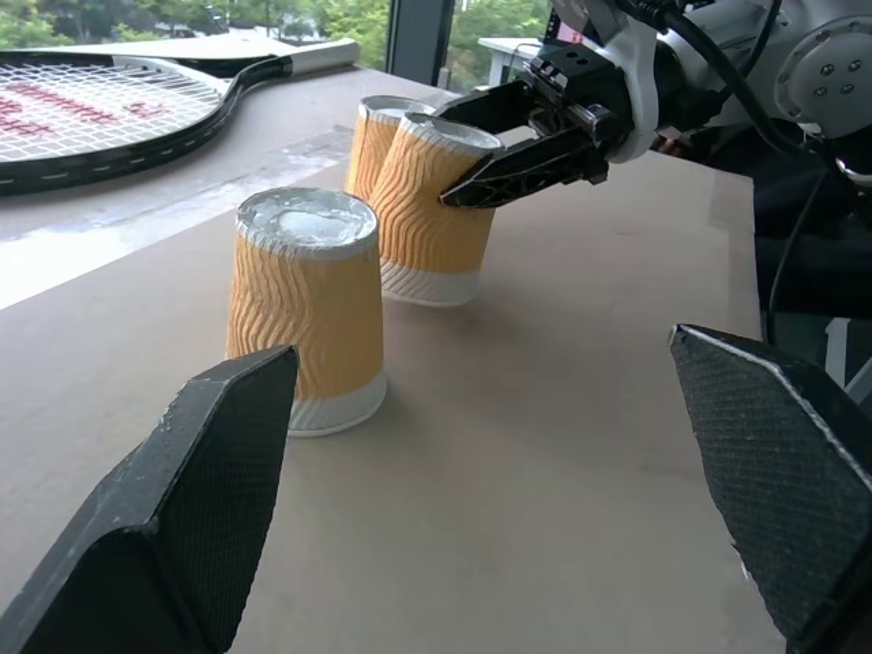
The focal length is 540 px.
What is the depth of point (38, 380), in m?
0.218
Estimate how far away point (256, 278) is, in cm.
19.4
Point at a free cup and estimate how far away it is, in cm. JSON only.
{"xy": [305, 312], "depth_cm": 19.8}
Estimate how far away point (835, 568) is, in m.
0.060
